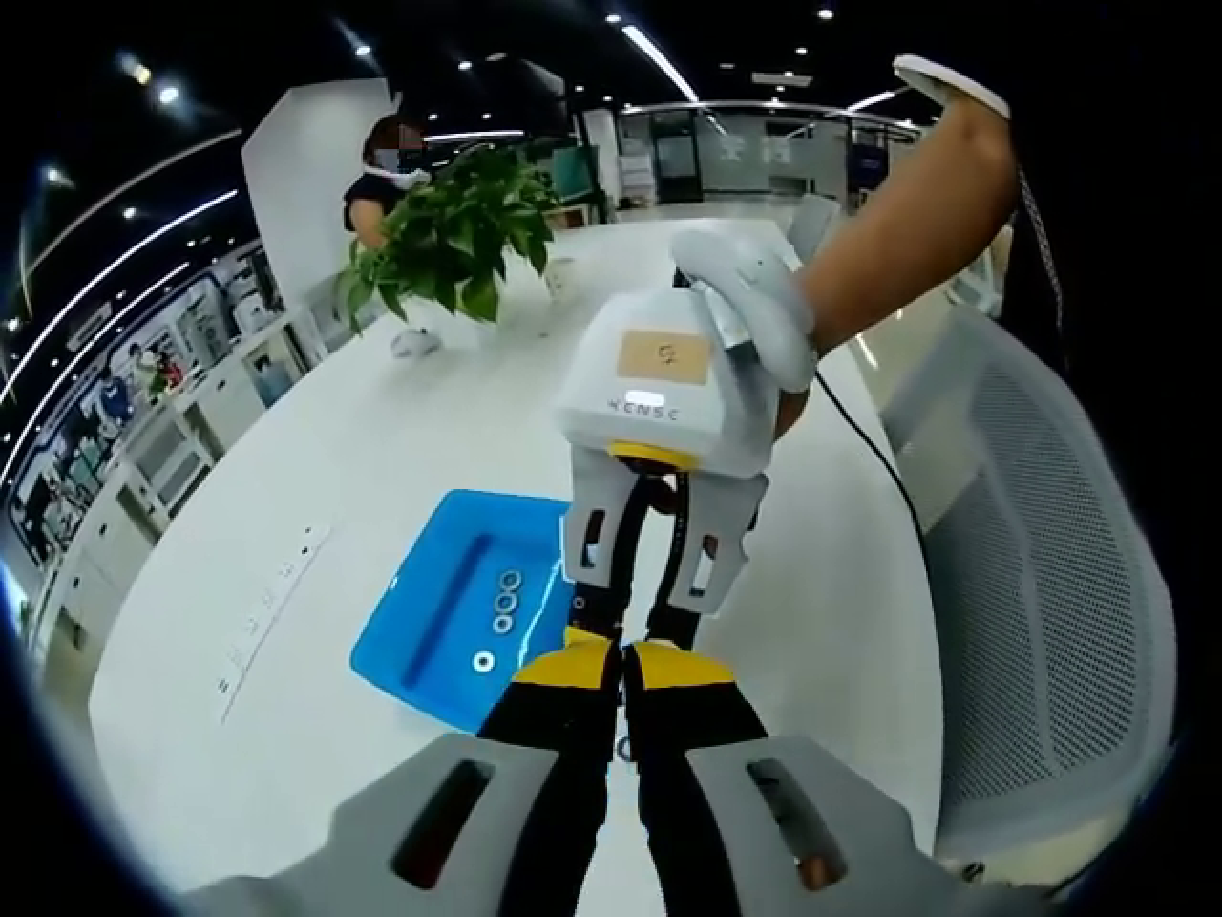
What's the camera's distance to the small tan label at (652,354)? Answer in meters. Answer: 0.110m
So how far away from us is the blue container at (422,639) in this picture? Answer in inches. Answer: 10.1in
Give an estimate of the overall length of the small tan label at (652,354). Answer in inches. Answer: 1.0in
